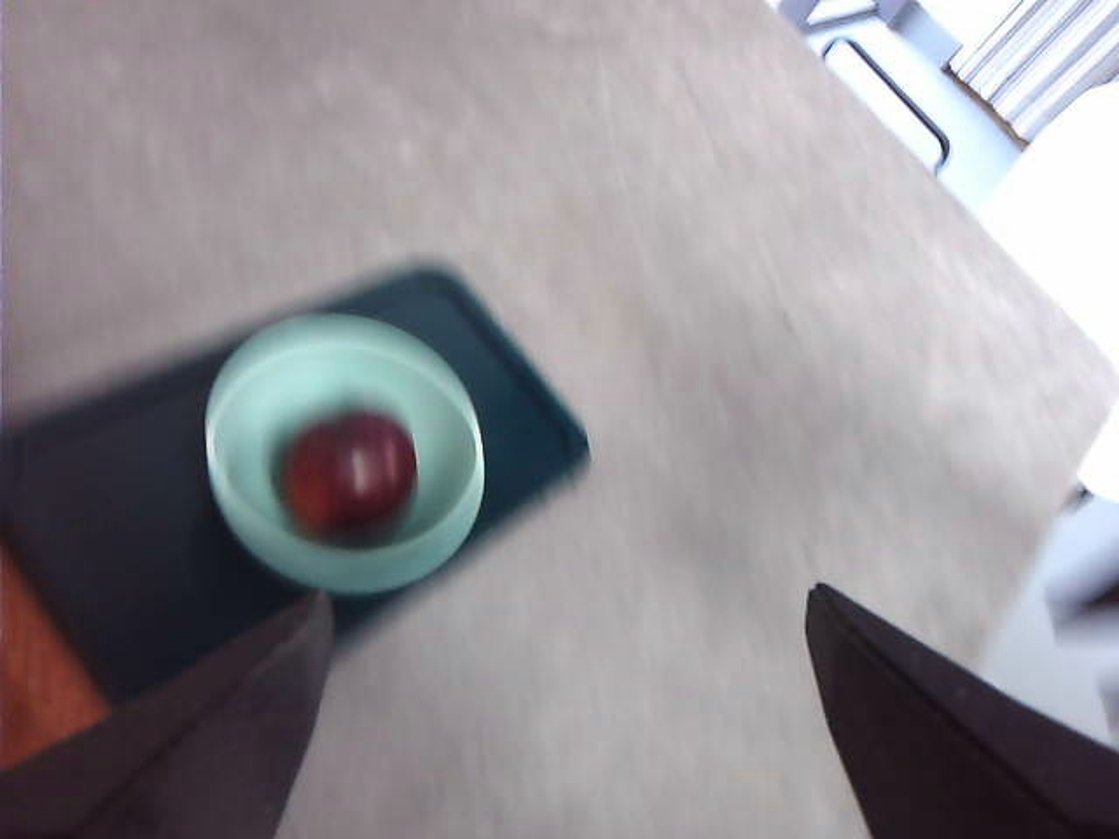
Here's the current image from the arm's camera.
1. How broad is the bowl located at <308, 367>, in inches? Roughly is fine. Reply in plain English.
Width-wise, the bowl located at <308, 367> comes in at 5 inches.
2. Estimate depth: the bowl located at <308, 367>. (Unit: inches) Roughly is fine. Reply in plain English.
Seen from the camera, the bowl located at <308, 367> lies at a depth of 15 inches.
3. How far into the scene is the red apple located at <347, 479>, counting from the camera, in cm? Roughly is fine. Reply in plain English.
The red apple located at <347, 479> appears at a camera distance of 36 centimetres.
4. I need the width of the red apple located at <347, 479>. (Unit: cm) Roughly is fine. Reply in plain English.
The span of the red apple located at <347, 479> from edge to edge is 6 centimetres.
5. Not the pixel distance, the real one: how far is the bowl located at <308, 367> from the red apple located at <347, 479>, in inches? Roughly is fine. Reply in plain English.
The direct distance between the bowl located at <308, 367> and the red apple located at <347, 479> works out to 3 inches.
